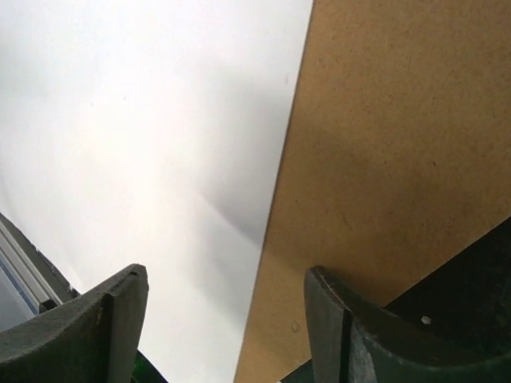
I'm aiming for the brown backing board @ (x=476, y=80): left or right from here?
Right
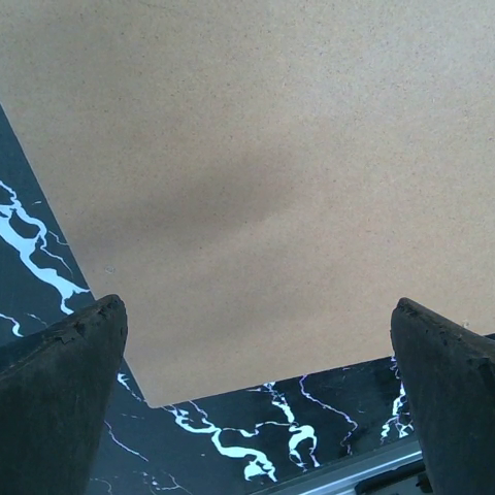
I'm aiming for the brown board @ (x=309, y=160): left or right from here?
Right
